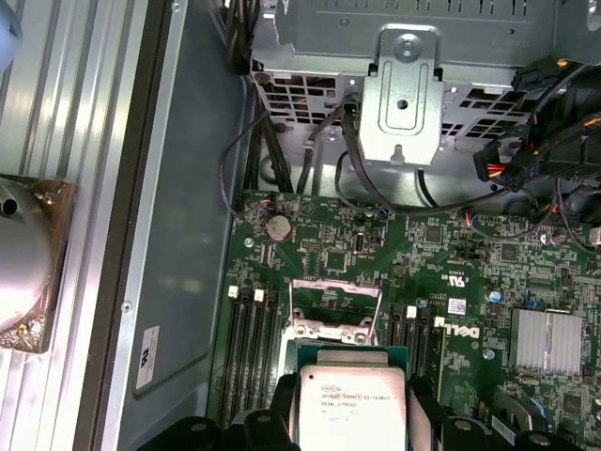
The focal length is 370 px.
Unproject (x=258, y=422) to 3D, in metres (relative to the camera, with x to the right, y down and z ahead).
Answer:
(-0.011, 0.054, 0.106)

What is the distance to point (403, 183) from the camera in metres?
0.313

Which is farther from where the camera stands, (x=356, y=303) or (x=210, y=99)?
(x=356, y=303)

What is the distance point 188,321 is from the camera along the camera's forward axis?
244 millimetres

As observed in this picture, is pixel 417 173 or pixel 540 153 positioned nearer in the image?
pixel 540 153

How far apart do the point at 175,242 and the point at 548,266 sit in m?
0.272

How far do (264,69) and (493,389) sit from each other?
28.1 cm

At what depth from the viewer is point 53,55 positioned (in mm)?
371

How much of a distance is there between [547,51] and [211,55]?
0.660 feet

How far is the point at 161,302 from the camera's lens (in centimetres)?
20.3

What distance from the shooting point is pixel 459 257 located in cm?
28.7

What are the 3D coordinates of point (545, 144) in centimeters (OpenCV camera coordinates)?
(14.1, -5.1, 21.1)

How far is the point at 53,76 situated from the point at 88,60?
0.128ft

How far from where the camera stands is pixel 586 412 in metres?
0.270

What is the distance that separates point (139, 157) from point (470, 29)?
20.5cm

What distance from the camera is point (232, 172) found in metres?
0.300

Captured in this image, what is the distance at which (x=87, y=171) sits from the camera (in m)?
0.354

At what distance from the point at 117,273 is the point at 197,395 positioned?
15.9 centimetres

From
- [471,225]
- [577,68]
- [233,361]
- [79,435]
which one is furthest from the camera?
[233,361]

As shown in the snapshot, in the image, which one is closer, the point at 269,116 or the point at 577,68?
the point at 577,68

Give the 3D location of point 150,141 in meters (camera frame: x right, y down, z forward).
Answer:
(-0.065, -0.040, 0.163)

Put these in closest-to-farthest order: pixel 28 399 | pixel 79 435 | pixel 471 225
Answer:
pixel 79 435, pixel 471 225, pixel 28 399

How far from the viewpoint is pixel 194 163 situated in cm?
22.5
